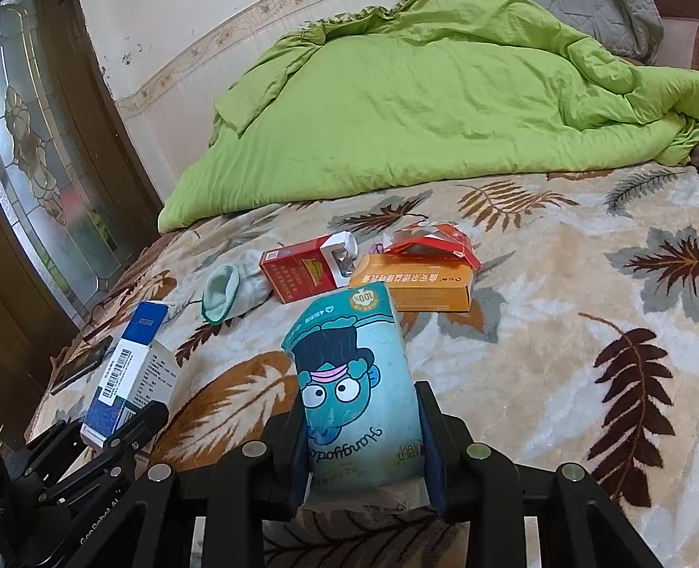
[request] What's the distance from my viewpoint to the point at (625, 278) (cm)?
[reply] 19.3 cm, roughly.
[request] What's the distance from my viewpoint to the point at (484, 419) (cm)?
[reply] 15.5 cm, roughly.
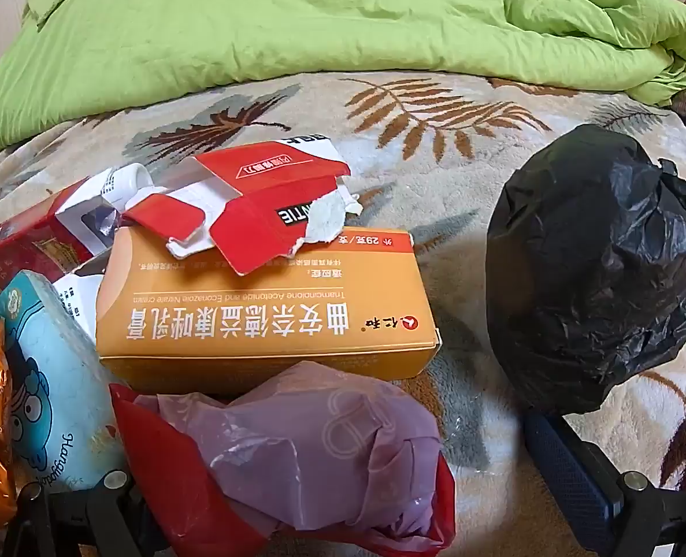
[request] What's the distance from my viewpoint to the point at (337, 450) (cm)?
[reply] 5.9 cm, roughly.
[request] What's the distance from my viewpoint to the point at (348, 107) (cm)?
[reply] 23.7 cm, roughly.
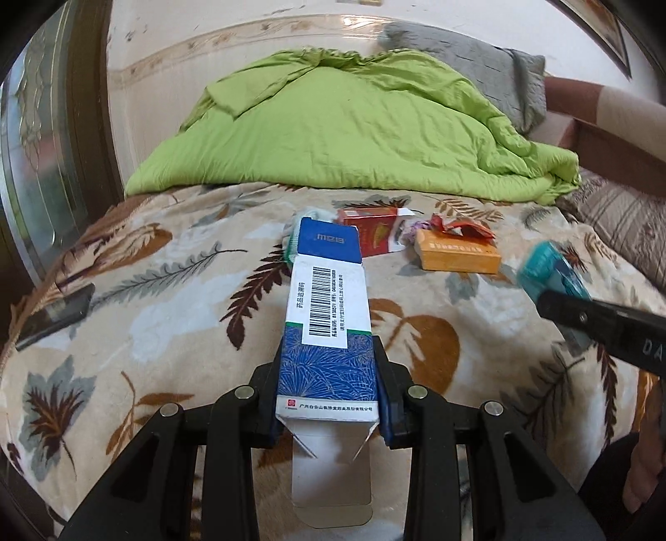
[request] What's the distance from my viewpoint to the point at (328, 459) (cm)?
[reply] 7.6 cm, roughly.
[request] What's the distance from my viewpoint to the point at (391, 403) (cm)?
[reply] 7.4 cm, roughly.
